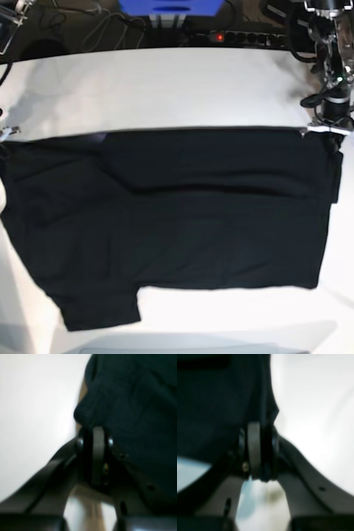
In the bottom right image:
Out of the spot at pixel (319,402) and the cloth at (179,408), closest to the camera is the cloth at (179,408).
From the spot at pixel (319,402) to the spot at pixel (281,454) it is 0.085 metres.
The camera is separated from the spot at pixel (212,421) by 0.114 metres.
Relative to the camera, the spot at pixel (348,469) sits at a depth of 0.148 metres.
